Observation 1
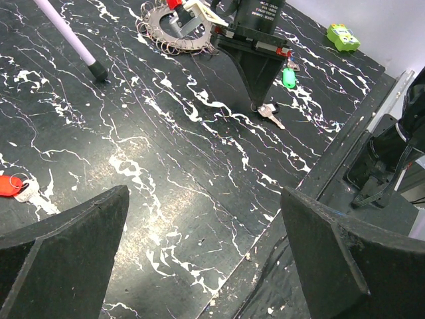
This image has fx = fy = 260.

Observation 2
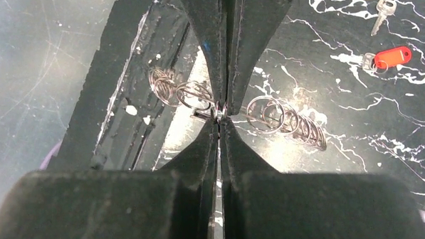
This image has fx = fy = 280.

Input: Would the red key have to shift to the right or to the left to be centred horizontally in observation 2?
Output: Left
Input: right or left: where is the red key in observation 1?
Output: Left
